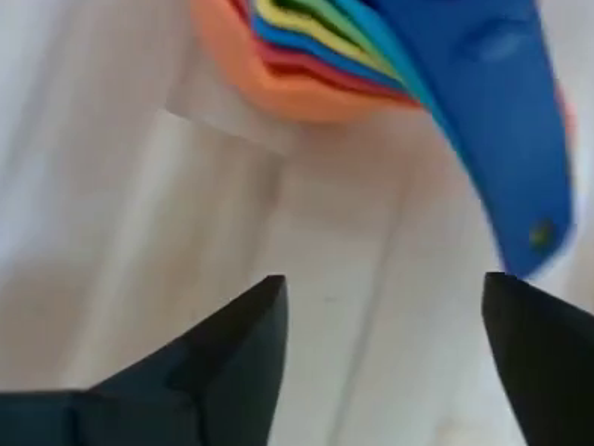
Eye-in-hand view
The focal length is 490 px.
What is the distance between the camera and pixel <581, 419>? ~2.7 inches
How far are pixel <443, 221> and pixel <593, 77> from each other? ~4.0 inches
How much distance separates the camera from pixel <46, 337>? ~5.4 inches
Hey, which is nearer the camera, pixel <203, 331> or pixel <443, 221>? pixel <203, 331>
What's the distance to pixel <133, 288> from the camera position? ~5.7 inches
